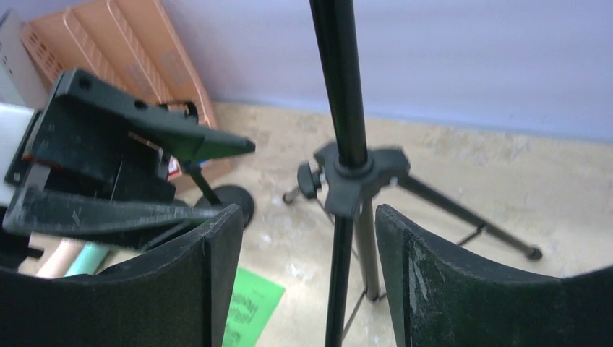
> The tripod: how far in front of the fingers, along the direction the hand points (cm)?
5.0 centimetres in the pointing direction.
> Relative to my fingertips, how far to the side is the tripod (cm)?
Around 3.2 centimetres right.
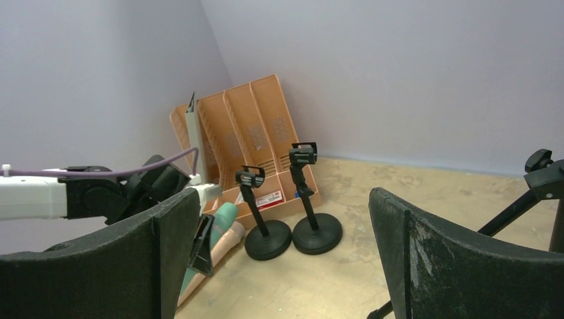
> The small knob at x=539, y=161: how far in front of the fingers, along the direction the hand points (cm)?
9.1 centimetres in the pointing direction.
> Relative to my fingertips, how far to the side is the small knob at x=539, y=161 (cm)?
Around 24.3 centimetres right.
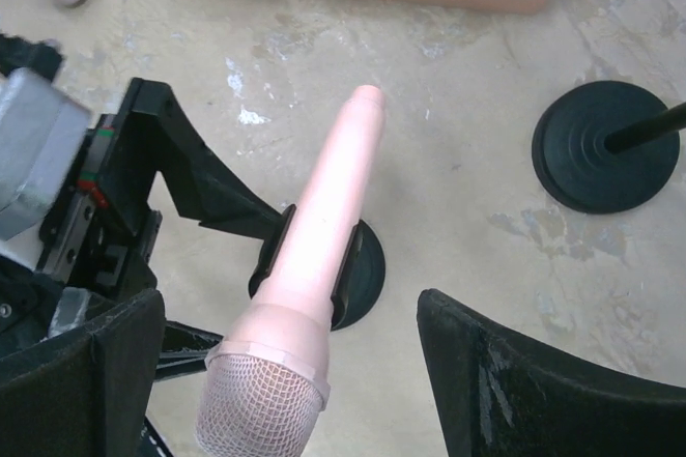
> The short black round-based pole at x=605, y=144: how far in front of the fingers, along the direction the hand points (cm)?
21.3 centimetres in the pointing direction.
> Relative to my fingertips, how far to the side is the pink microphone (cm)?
Around 0.8 centimetres left.
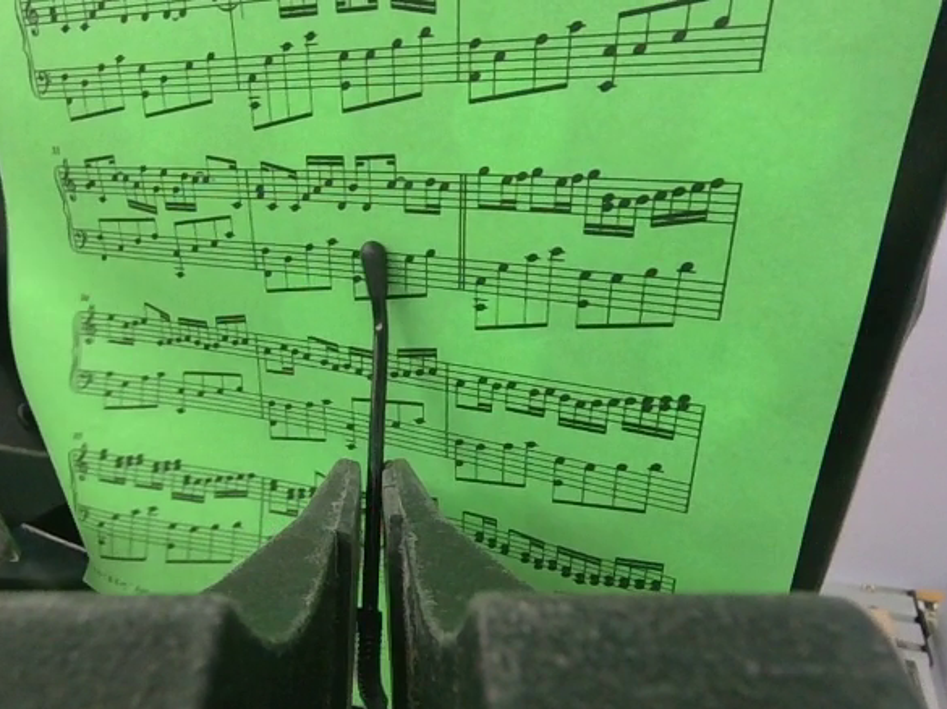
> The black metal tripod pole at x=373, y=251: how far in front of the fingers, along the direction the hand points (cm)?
3.9 centimetres in the pointing direction.
